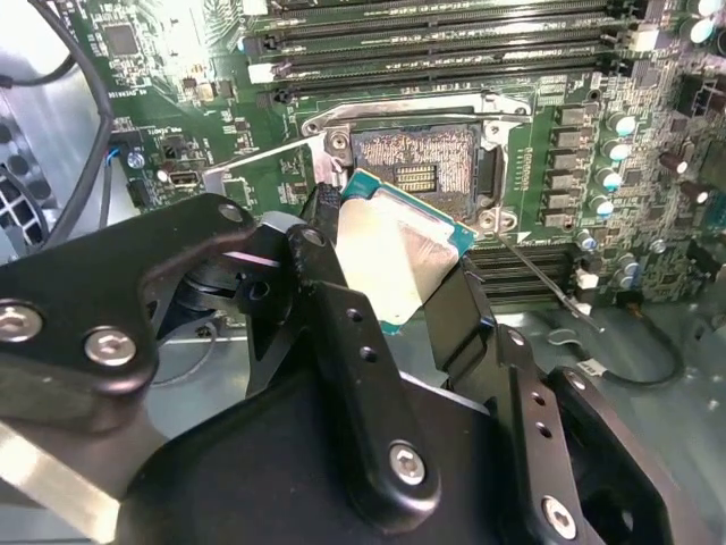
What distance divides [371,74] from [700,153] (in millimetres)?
159

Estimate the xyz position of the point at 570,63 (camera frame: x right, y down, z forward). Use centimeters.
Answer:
(8.7, -8.7, 18.6)

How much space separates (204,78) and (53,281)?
157mm

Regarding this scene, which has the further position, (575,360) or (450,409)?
(575,360)

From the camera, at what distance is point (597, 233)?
0.763ft

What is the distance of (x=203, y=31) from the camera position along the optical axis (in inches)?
7.23

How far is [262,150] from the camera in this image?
0.697 feet

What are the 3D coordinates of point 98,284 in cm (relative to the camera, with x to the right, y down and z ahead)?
(-4.0, 0.2, 6.8)

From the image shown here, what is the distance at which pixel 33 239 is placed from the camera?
0.239 meters

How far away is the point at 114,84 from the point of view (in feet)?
0.645

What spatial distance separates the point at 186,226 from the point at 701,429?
0.755 feet

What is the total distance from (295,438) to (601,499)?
69 mm

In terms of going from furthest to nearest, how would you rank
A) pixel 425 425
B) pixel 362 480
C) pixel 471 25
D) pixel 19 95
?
pixel 19 95, pixel 471 25, pixel 425 425, pixel 362 480

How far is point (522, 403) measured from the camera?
8.9cm

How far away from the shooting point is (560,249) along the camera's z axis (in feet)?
0.781

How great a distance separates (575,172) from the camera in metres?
0.214

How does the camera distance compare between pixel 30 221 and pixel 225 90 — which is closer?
pixel 225 90

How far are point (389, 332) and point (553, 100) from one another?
12.7 centimetres

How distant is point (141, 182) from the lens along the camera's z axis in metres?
0.222

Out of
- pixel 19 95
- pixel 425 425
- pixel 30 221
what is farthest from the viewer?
pixel 30 221

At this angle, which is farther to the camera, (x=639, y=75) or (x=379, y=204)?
(x=639, y=75)

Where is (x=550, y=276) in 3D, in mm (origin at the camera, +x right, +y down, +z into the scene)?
(105, 3, 247)

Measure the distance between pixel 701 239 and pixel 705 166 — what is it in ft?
0.140
